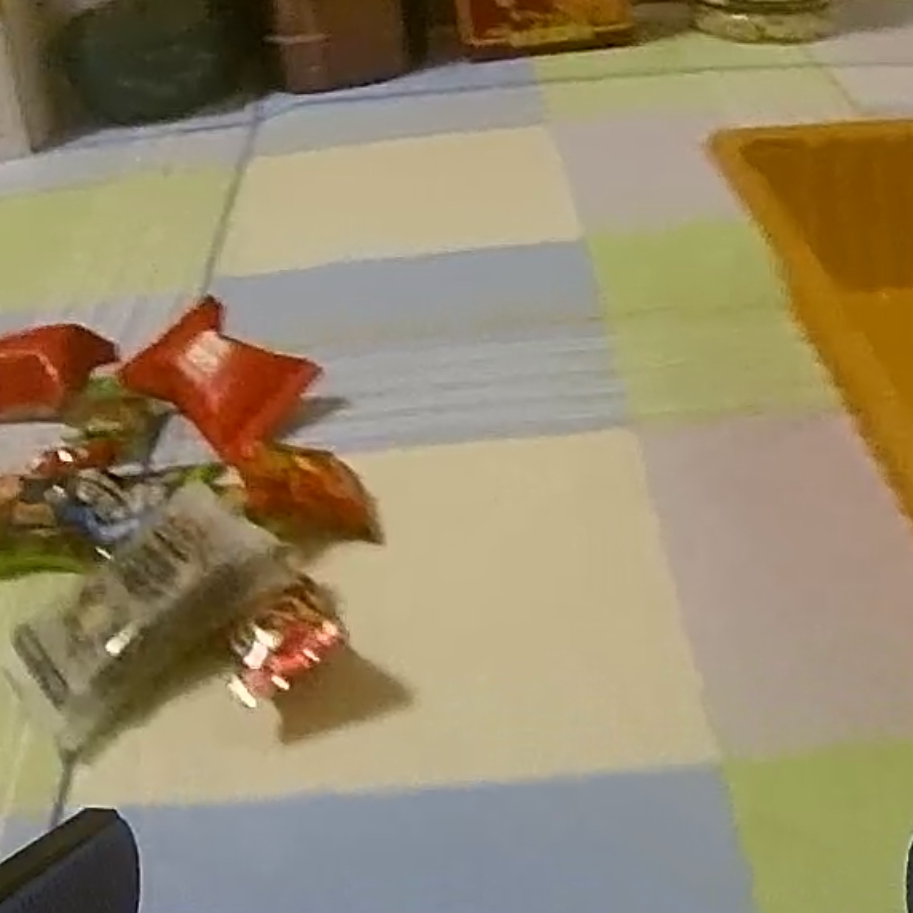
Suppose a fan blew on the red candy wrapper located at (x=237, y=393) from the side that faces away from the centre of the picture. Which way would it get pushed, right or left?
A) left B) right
B
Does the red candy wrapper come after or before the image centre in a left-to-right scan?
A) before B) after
A
